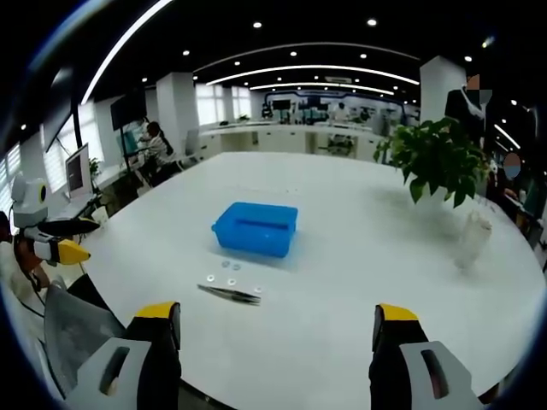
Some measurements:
Order the point at (218, 196) and the point at (399, 289) by distance to the camera: which is closest?
Answer: The point at (399, 289).
Say the depth of the point at (185, 163). A rough figure will do. Say it as you would aloud.
Answer: Two hundred thirteen centimetres.
which of the point at (220, 276) and the point at (216, 122) does the camera see from farther away
Answer: The point at (216, 122).
What's the depth to the point at (284, 298)? A rough figure will do. Say it as you would aloud.
Answer: Twenty-eight centimetres.
